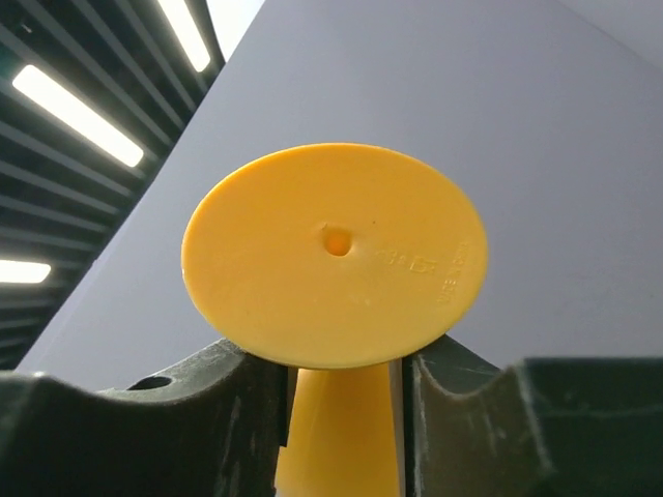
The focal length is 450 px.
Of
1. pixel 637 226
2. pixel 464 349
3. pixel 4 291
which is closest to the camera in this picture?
pixel 464 349

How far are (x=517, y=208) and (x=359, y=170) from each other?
547 millimetres

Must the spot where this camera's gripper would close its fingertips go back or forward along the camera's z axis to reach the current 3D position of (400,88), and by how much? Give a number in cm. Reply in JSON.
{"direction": "forward", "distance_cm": 46.0}

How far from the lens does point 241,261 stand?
100 millimetres

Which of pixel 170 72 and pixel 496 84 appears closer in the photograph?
pixel 496 84

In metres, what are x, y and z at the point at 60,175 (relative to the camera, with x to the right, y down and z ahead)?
(-1.356, -0.367, 2.335)

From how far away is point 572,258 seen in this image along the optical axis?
0.592 metres

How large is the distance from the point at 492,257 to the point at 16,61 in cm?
198.0

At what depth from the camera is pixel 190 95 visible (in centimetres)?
288.3

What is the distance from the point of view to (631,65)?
1.947ft

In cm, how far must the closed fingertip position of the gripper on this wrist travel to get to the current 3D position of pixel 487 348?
50.4

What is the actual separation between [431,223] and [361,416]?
5.3 cm

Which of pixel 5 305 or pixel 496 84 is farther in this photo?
pixel 5 305

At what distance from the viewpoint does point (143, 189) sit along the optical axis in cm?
305.2

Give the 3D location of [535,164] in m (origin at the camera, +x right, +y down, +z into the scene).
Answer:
(0.280, -0.116, 0.597)

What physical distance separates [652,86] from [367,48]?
40.2 centimetres

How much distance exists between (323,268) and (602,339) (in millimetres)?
625

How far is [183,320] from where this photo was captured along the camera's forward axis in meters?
0.647

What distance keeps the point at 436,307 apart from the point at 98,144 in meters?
2.686

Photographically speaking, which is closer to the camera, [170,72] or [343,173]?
[343,173]

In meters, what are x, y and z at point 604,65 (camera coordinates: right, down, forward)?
(0.380, -0.255, 0.595)

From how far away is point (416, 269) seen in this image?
9.9 centimetres

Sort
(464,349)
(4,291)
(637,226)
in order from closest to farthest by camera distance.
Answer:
(464,349), (637,226), (4,291)

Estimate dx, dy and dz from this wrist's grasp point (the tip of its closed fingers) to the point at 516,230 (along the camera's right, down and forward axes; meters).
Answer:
(0.248, -0.043, 0.447)

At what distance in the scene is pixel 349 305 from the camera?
0.095m

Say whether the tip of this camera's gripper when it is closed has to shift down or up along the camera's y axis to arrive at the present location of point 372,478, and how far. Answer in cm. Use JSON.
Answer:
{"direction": "down", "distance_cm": 3.9}

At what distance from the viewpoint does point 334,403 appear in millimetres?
117
